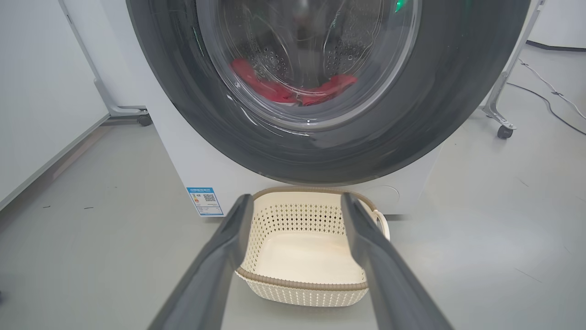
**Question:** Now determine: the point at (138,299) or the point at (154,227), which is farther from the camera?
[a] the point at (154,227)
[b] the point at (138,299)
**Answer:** a

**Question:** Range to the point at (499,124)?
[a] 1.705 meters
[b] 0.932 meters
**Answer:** b

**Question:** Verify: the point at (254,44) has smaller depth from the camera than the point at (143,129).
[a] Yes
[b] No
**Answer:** a

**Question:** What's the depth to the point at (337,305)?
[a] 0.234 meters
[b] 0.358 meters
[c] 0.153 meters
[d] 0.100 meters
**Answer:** b

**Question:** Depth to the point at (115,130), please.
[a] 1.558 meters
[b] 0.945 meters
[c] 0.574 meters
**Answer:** b

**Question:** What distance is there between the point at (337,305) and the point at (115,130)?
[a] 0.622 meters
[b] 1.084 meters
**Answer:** b

